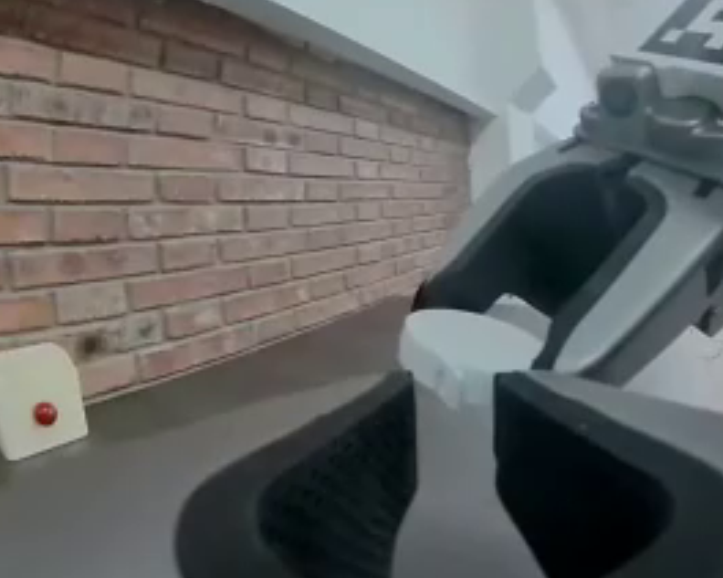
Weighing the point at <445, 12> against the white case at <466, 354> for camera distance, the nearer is the white case at <466, 354>.
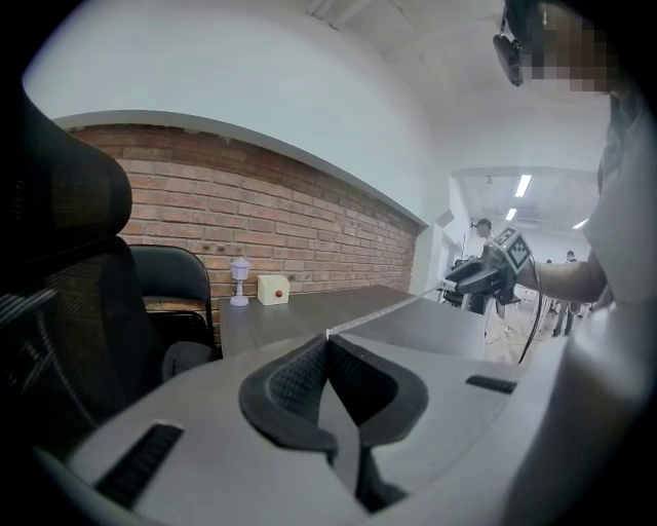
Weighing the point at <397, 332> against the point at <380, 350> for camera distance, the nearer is the point at <380, 350>.
